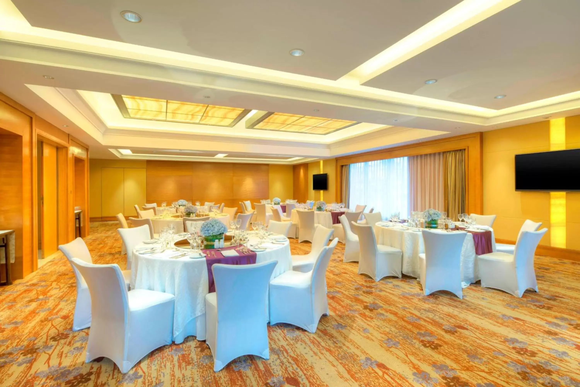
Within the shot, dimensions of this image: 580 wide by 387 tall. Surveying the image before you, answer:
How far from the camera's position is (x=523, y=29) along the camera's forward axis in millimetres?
2793

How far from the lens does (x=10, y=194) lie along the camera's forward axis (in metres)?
4.62

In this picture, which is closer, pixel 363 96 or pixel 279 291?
pixel 279 291

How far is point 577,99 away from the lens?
5.11 m

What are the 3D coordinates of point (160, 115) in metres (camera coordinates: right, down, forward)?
(-3.27, -1.97, 7.32)

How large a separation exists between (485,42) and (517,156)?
4460mm

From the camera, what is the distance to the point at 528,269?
397cm

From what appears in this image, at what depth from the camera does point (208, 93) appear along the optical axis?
13.7ft

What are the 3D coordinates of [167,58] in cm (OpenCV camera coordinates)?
(-150, -165, 355)

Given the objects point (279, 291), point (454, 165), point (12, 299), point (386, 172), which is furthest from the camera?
point (386, 172)

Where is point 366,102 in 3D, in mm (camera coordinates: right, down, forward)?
(1343, -1586, 5055)

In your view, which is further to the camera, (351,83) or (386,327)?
(351,83)

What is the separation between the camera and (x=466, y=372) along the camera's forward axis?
7.72 ft

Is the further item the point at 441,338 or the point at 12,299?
the point at 12,299

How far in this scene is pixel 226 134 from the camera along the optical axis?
30.4ft

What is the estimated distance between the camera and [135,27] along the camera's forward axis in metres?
2.83

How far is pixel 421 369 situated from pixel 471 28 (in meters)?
3.15

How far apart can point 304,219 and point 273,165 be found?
940 centimetres

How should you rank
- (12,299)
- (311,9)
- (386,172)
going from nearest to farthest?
1. (311,9)
2. (12,299)
3. (386,172)

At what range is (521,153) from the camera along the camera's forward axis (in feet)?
20.8

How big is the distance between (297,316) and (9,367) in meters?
2.50

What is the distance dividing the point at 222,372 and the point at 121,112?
669 cm

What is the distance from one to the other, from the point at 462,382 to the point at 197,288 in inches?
93.8
